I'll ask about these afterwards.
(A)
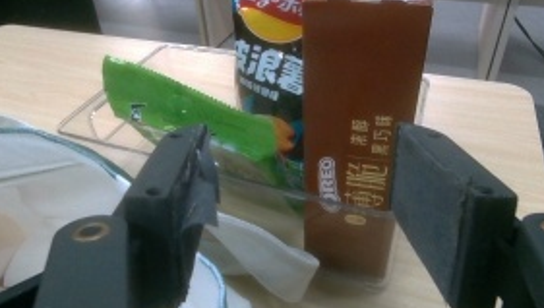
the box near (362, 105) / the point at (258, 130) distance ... 5.1 centimeters.
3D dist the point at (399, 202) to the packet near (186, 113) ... 15.0 centimeters.
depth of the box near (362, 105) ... 19.7 centimeters.
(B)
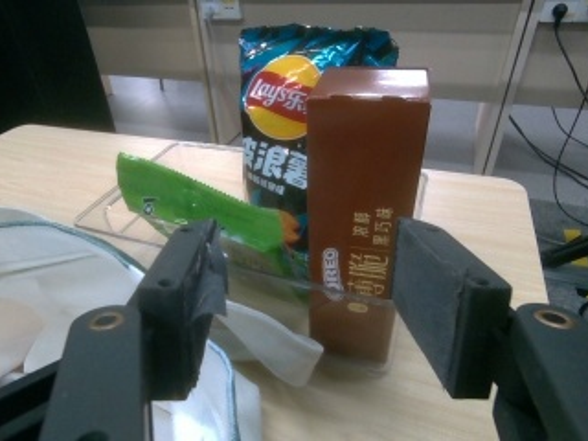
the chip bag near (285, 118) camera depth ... 27.1 centimeters.
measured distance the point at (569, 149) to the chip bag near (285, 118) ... 195.1 centimeters.
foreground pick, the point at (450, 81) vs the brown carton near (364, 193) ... The brown carton near (364, 193).
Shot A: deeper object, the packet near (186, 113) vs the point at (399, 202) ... The packet near (186, 113).
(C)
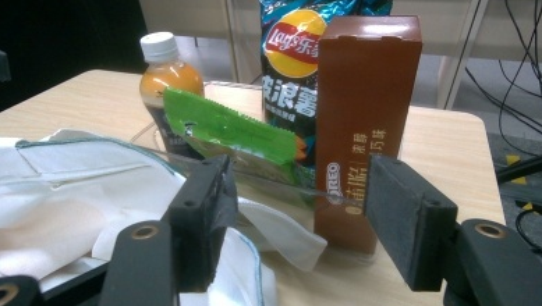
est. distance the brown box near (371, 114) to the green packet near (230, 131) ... 9.5 centimeters.
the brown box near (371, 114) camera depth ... 17.9 centimeters.
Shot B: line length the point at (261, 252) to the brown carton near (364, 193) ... 6.8 centimeters.
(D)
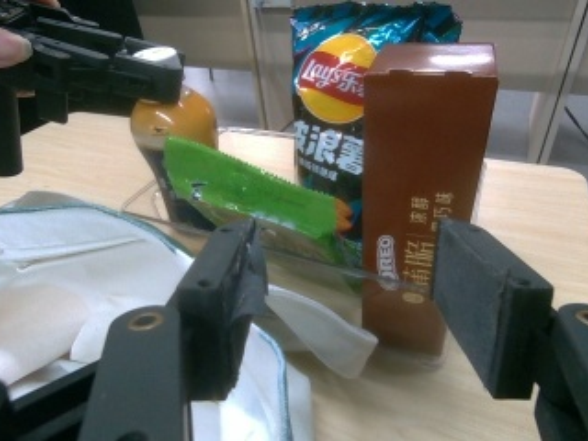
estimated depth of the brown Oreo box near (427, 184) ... 18.3 centimeters.
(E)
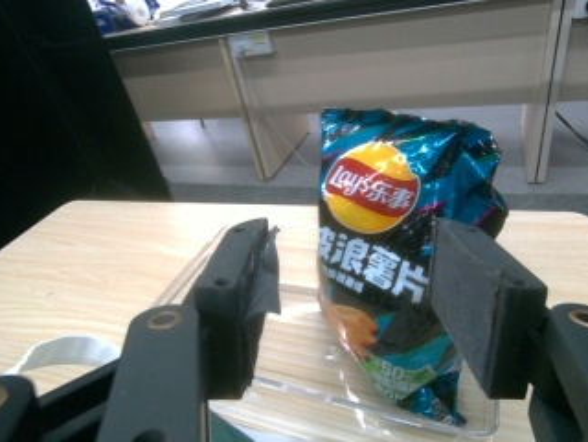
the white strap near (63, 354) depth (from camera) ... 29.4 centimeters.
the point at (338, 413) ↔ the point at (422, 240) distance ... 16.2 centimeters.
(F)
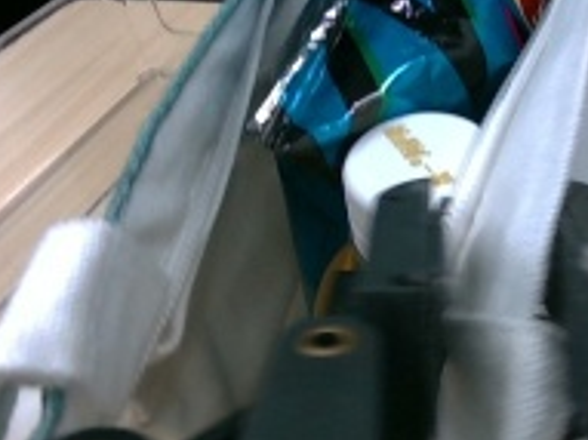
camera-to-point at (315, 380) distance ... 6.6 centimeters.
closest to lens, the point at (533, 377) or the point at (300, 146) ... The point at (533, 377).
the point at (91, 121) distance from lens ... 48.5 centimeters.
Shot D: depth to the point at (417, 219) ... 19.6 centimeters.
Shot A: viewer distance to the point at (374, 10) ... 16.7 centimeters.
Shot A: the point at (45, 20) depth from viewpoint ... 152.2 centimeters.
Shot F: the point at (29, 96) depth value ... 52.9 centimeters.
